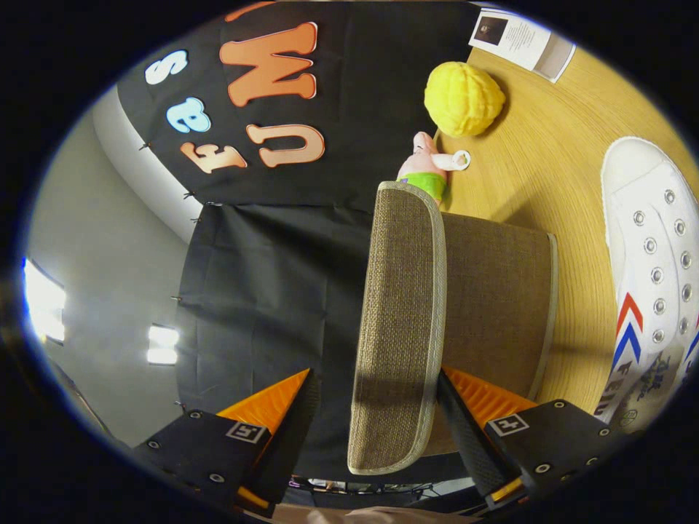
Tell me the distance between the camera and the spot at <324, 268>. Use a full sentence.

From where the picture was taken, the spot at <324, 268> is about 1.078 meters away.

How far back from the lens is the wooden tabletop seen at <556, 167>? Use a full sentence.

The range from the camera to the wooden tabletop seen at <556, 167> is 0.155 meters.

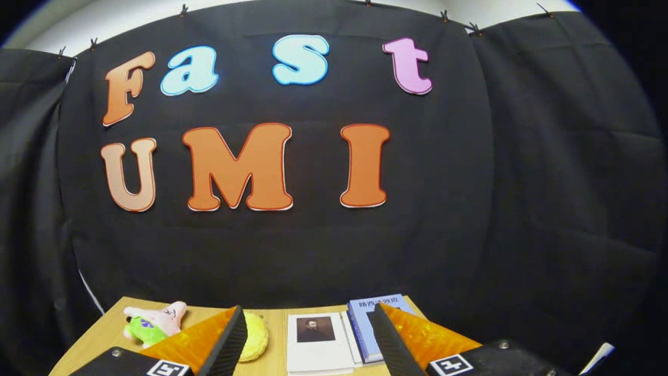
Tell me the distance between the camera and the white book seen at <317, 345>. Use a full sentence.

From where the picture was taken, the white book seen at <317, 345> is about 0.495 meters away.

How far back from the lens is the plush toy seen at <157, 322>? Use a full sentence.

The range from the camera to the plush toy seen at <157, 322> is 0.434 meters.

